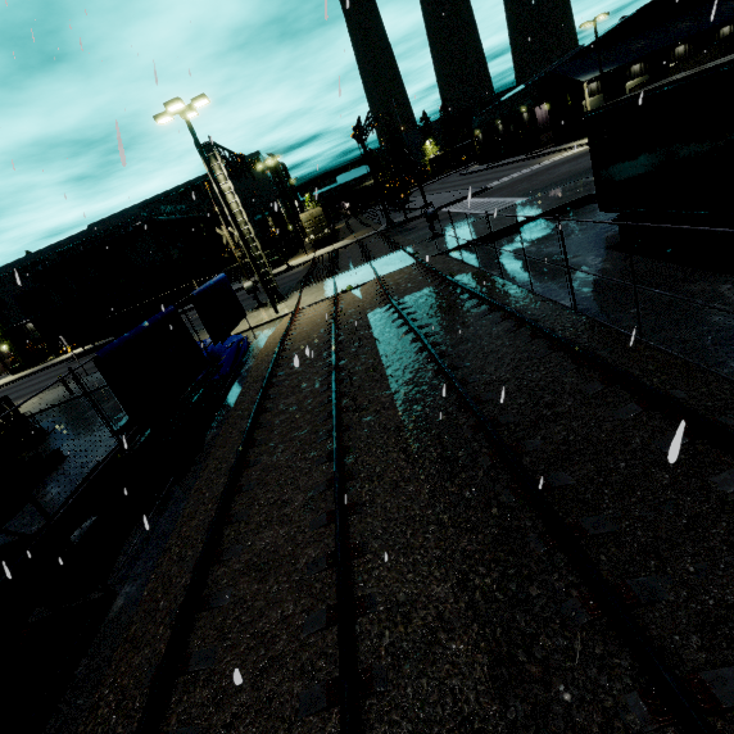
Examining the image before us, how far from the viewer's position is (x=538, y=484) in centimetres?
505

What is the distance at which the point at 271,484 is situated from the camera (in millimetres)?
7209

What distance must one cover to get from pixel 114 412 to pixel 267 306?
10.8m

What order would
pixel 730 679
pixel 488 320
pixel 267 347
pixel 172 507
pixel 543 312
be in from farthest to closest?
pixel 267 347, pixel 488 320, pixel 543 312, pixel 172 507, pixel 730 679

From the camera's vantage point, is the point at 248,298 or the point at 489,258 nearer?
the point at 489,258

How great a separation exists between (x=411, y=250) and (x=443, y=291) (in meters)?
10.1

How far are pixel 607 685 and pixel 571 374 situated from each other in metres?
4.67

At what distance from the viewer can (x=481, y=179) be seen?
5214 centimetres

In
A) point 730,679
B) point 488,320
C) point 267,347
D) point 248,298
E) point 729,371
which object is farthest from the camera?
point 248,298

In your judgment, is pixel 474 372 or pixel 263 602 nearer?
pixel 263 602

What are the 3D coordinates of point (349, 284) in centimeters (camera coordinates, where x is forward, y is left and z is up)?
(2096, 89, 428)

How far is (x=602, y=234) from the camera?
14.7 metres

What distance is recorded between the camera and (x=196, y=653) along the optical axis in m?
4.63

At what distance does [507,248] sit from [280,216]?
60.3m

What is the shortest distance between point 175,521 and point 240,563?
100 inches

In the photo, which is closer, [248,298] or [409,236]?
[409,236]

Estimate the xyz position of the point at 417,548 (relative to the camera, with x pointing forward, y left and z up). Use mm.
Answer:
(5003, -608, -2174)

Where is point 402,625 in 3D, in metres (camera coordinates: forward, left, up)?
(4.17, -0.35, -2.58)

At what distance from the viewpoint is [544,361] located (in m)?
7.61

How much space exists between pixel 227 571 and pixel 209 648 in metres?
1.08

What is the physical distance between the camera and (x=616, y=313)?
8.57 meters

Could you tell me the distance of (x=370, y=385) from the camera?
31.0 feet

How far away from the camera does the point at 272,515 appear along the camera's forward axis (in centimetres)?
643
